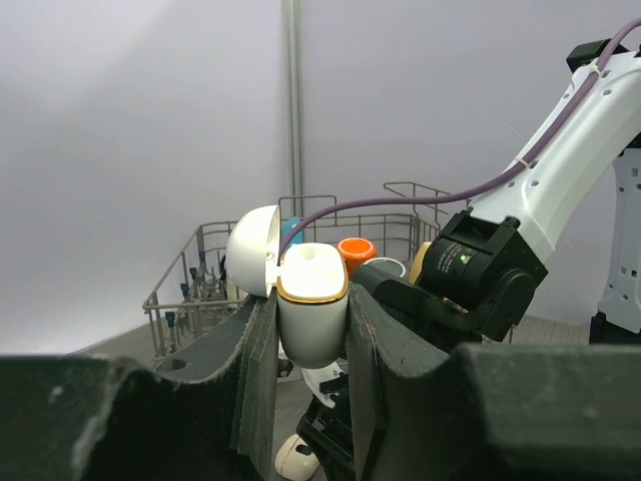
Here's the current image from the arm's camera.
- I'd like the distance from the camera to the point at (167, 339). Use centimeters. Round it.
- Maybe 67 cm.
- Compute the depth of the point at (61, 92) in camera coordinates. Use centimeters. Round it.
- It's 62 cm away.
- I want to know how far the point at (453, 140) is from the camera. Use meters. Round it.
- About 0.81 m from the camera.
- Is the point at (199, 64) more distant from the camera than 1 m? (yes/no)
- no
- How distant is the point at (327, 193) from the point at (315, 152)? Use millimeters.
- I get 110 mm.
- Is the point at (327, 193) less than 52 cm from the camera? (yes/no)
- no
